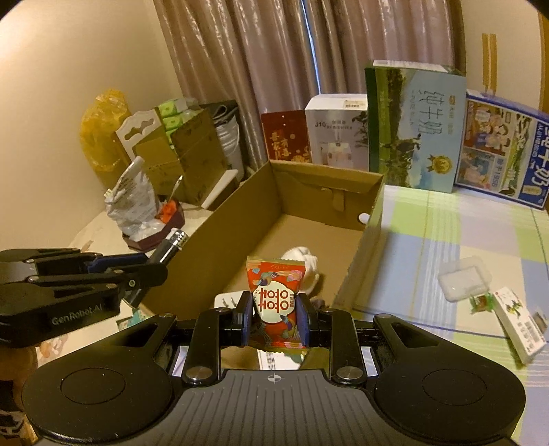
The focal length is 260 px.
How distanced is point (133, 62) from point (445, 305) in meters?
2.031

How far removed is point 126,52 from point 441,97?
1.844 meters

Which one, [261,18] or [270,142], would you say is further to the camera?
[261,18]

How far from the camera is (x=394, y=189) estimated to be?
53.1 centimetres

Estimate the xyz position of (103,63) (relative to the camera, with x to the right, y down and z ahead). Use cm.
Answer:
(-108.9, -109.6, 106.1)

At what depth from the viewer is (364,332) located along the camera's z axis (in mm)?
85

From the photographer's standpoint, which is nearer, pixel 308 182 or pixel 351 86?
pixel 308 182

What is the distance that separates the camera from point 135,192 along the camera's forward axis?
102.2cm

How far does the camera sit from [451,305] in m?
0.314

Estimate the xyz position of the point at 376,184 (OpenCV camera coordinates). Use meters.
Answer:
(0.159, -0.081, 0.373)

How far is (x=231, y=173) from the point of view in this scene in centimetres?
147.1

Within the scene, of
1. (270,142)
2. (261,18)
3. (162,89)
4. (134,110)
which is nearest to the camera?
(270,142)

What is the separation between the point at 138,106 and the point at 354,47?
1.436 meters

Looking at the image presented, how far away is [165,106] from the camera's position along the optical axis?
3.965ft

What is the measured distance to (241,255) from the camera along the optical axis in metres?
0.453

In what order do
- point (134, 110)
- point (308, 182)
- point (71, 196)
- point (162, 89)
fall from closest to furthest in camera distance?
point (308, 182) → point (71, 196) → point (134, 110) → point (162, 89)

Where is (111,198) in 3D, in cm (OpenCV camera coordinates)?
(-71.4, -16.4, 94.0)

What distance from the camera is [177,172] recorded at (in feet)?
3.634

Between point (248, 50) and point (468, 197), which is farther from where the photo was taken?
point (248, 50)

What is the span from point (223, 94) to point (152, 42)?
0.746 metres

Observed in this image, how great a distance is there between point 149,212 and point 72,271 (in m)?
1.016

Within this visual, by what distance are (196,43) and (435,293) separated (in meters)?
1.908

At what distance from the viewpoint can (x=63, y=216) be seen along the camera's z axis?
1141 mm
